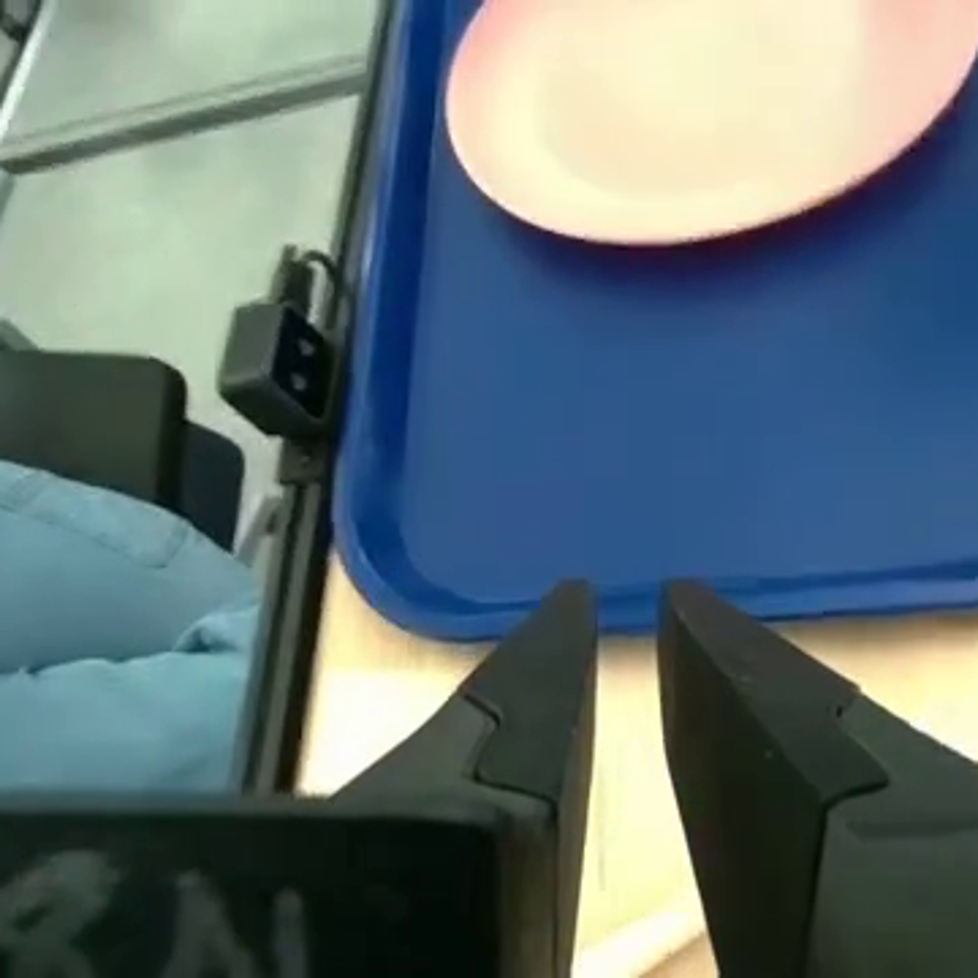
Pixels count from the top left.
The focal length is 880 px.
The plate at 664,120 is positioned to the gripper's right.
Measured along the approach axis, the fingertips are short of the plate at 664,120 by 372 millimetres.
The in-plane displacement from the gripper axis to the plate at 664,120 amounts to 48 millimetres to the right and 74 millimetres up.
